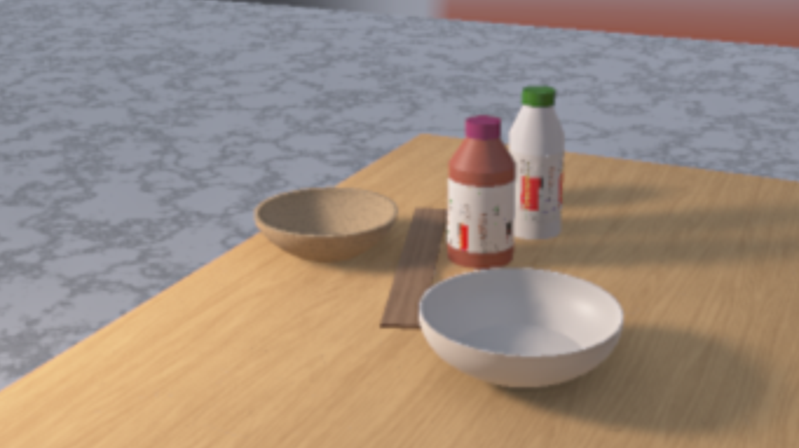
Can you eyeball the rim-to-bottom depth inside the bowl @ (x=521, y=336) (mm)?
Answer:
approximately 34 millimeters
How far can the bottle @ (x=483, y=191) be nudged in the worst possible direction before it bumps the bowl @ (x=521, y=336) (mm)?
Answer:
approximately 98 millimeters
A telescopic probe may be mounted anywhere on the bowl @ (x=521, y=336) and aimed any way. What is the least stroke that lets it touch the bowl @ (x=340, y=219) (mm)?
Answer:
approximately 129 millimeters
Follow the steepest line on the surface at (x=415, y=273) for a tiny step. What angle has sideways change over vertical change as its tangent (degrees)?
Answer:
approximately 90°
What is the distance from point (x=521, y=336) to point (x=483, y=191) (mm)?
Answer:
approximately 154 millimeters
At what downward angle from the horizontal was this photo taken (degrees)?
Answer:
approximately 21°
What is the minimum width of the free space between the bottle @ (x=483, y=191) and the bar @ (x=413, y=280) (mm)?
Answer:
approximately 8 millimeters
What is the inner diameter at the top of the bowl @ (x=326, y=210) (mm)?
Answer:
approximately 118 millimeters
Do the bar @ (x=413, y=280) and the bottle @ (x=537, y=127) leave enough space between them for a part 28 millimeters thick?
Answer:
yes
